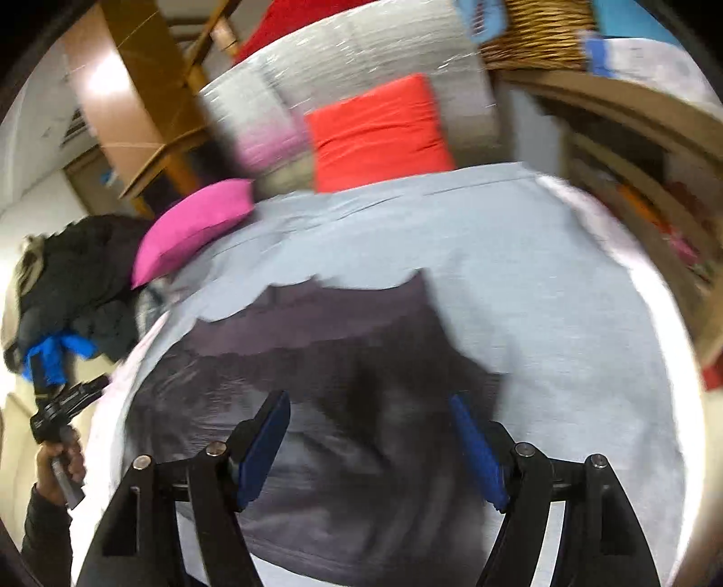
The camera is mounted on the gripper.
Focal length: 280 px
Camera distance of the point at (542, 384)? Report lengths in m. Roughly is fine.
The depth is 0.22 metres.
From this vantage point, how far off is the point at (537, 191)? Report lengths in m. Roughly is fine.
The depth is 0.41 metres.
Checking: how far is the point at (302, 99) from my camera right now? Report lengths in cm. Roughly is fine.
The camera is 68 centimetres from the point at (302, 99).
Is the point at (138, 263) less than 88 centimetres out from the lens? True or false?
true
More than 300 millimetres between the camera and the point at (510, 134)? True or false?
true
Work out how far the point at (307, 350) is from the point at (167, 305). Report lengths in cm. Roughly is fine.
68 centimetres or so.
